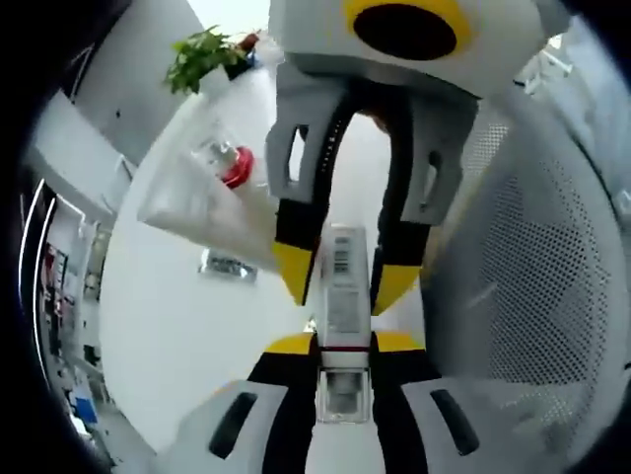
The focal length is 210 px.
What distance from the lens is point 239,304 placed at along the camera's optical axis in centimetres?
24.3

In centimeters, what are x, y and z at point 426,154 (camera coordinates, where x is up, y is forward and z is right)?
(3.6, 7.5, 3.7)

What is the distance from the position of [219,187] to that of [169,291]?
30.8cm

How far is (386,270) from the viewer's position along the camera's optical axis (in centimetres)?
10.1

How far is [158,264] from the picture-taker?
32.3cm

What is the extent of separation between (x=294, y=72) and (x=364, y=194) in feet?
0.653

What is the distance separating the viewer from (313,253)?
0.336 feet

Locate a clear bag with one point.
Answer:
(202, 193)

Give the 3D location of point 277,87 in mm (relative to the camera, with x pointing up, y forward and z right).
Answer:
(64, 66, -24)

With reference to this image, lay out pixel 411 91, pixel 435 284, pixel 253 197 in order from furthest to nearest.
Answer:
pixel 435 284 → pixel 253 197 → pixel 411 91

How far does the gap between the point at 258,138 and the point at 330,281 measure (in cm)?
37.0

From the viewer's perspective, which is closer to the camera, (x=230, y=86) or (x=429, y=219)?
(x=429, y=219)

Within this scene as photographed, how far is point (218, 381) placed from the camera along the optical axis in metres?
0.210

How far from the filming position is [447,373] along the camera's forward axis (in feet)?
0.533

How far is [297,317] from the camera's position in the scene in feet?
0.721

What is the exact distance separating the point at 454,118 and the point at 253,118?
0.492 metres

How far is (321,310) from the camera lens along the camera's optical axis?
0.110m

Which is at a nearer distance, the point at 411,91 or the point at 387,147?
the point at 411,91
